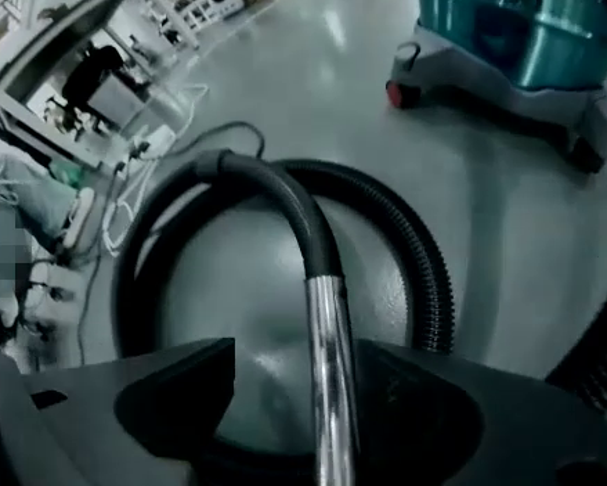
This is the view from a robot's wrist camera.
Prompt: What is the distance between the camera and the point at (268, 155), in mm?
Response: 381 millimeters

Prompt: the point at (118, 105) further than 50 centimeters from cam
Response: Yes

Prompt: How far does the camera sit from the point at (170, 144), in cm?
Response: 51.8 centimeters

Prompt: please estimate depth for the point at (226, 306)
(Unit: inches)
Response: 12.1 inches

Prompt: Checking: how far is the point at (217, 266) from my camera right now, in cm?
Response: 33.6 centimeters

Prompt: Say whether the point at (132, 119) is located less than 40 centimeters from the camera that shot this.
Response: No

